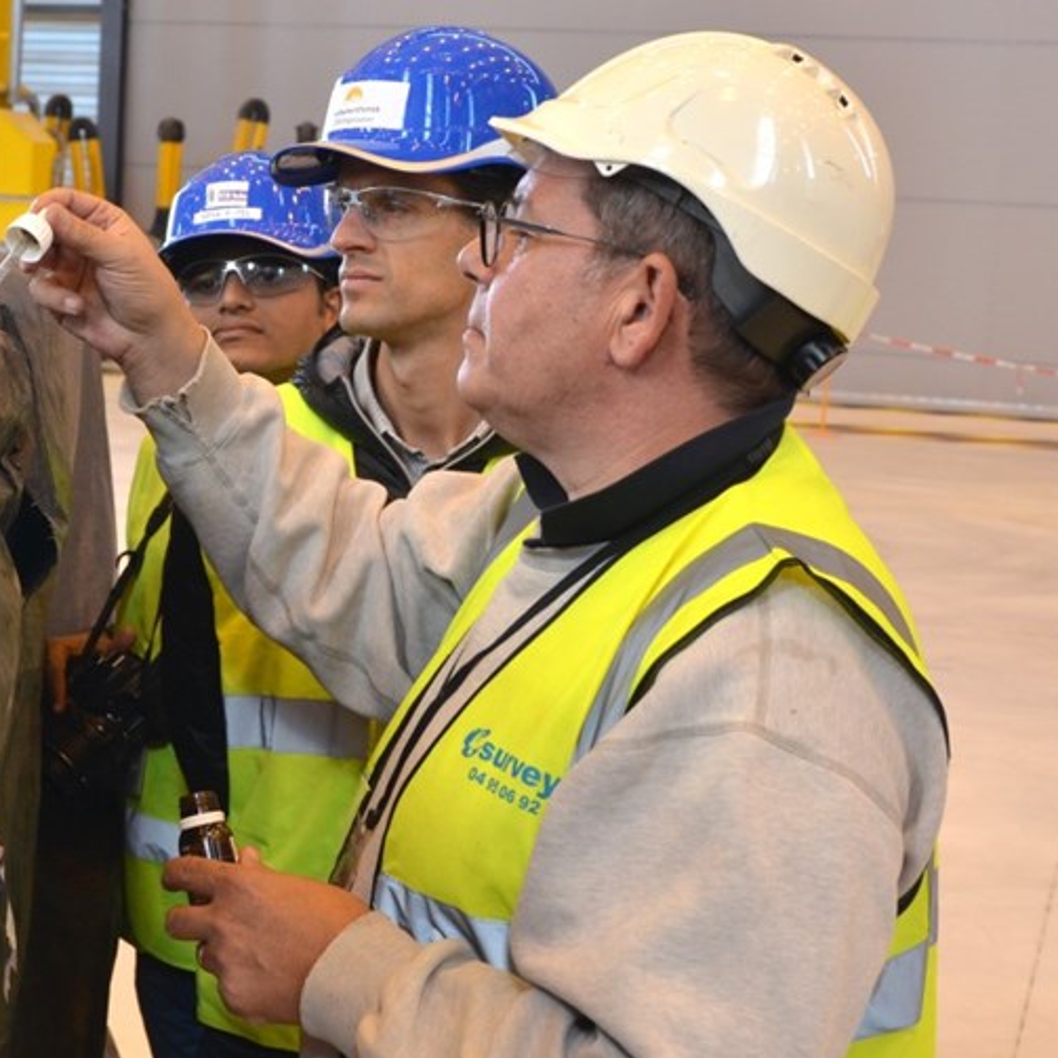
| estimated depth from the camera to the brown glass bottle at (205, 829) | 2.29 meters |
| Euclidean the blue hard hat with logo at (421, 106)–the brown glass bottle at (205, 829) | 0.89 meters |
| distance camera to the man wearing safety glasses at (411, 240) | 2.78 meters |
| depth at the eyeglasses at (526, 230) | 2.08 meters |
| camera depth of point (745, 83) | 2.02 meters |
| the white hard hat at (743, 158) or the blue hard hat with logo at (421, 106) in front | The white hard hat |
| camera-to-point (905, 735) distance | 1.87 meters |
